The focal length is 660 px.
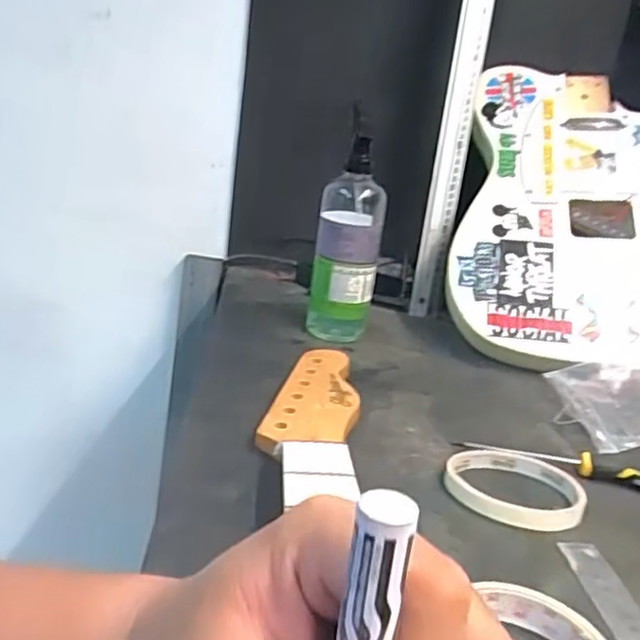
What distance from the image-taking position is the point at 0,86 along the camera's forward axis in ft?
3.361

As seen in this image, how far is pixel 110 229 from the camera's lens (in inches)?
41.97

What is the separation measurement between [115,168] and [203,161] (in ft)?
0.536

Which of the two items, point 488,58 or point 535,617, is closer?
point 535,617

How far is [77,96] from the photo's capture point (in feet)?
3.175

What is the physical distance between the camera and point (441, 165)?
2.630ft

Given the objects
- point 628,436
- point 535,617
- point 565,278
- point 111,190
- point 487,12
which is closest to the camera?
point 535,617

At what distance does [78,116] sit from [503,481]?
2.725 ft

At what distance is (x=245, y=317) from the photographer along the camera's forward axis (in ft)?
2.455

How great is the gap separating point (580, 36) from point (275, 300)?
50.3cm

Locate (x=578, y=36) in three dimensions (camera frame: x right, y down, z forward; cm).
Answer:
(32.3, -35.3, 81.8)

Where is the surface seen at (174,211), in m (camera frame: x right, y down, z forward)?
(-0.228, -0.170, 1.029)

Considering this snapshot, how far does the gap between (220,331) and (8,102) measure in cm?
61.5

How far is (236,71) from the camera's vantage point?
0.832 meters

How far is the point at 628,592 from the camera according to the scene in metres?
0.382

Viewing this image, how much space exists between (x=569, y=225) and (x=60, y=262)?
2.629ft

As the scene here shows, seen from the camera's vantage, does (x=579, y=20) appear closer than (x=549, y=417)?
No

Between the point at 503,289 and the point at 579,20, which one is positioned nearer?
the point at 503,289

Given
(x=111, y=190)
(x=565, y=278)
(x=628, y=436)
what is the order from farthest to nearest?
(x=111, y=190) → (x=565, y=278) → (x=628, y=436)

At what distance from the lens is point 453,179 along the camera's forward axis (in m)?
0.788

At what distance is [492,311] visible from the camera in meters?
0.678

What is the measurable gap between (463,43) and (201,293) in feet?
1.446

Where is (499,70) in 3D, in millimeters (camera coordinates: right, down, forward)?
(225, -312, 821)
